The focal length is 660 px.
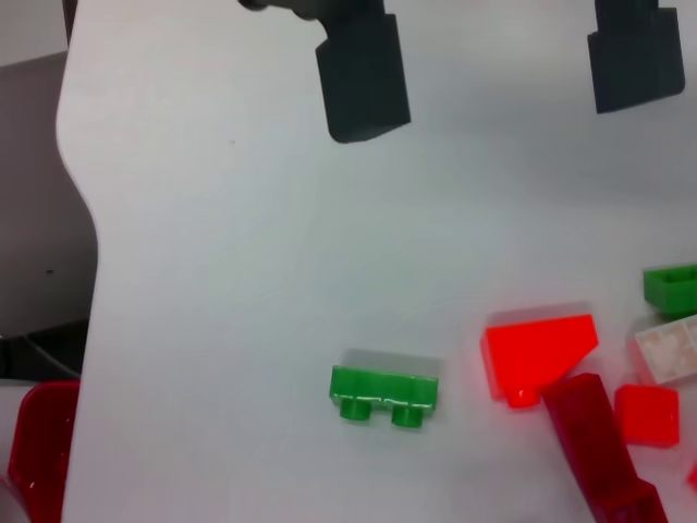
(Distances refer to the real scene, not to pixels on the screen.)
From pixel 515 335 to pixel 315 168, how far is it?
0.300 ft

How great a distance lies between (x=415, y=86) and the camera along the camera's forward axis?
0.247 metres

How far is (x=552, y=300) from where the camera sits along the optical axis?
0.703ft

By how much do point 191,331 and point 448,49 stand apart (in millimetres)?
141

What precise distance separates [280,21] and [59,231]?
21.94 inches

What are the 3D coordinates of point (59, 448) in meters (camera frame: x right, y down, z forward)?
(-0.287, 0.177, 0.646)

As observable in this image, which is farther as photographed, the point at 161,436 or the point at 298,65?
the point at 298,65

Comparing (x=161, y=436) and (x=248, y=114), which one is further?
(x=248, y=114)

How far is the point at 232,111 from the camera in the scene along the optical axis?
24.7cm

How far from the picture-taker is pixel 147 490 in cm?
19.9

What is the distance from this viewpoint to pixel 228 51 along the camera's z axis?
0.844 feet

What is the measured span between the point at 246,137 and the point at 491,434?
0.440 feet

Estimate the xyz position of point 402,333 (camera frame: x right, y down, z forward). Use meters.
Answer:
(0.015, 0.022, 0.213)

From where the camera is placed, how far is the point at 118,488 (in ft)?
0.656

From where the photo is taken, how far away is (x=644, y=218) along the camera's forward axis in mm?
222

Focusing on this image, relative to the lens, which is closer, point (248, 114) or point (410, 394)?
point (410, 394)

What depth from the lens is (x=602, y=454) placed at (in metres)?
0.188

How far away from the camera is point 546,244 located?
221mm

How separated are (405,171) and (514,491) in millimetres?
111

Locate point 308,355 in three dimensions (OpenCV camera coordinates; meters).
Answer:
(-0.015, 0.029, 0.212)
